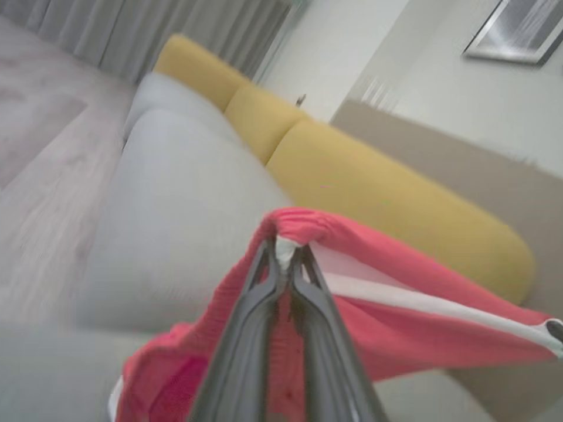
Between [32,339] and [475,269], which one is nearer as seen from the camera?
[32,339]

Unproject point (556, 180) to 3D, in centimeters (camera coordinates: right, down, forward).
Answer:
(76.0, -8.6, 76.7)

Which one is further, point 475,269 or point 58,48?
point 58,48

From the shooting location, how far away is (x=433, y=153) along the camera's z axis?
44.13 inches

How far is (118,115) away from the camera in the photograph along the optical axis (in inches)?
75.61

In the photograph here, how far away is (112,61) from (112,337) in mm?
3384

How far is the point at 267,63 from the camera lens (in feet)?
10.363

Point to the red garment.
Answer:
[406,305]

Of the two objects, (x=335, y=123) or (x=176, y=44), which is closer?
(x=335, y=123)

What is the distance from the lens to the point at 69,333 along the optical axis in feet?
0.751

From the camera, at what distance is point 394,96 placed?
1.783 metres

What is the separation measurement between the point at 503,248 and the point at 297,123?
1116mm

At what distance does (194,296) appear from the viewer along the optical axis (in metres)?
0.394

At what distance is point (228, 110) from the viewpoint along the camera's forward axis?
244.6 cm

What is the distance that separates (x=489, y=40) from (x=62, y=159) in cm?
198.6

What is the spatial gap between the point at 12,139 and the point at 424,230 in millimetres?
1408

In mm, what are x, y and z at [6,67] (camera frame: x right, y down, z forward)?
(-1506, -788, 1524)

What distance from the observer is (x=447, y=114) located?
1443 mm
